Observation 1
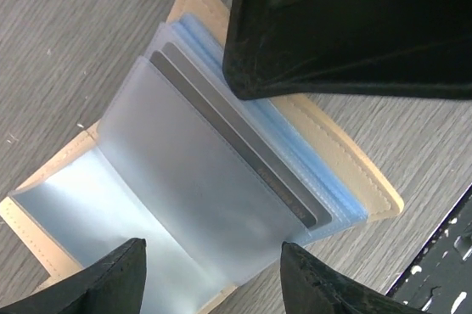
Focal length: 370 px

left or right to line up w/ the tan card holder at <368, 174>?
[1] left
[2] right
2
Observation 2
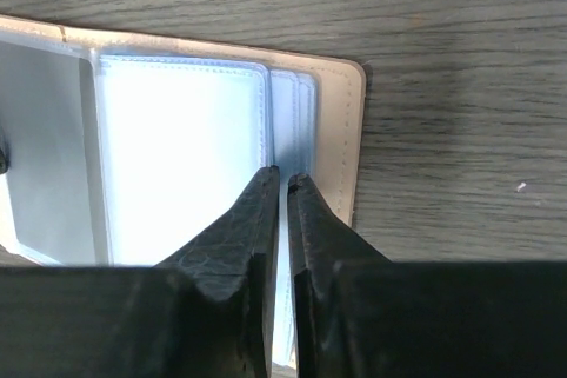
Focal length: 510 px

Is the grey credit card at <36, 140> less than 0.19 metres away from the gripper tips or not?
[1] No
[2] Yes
2
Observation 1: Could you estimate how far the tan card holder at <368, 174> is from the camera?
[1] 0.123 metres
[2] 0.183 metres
1
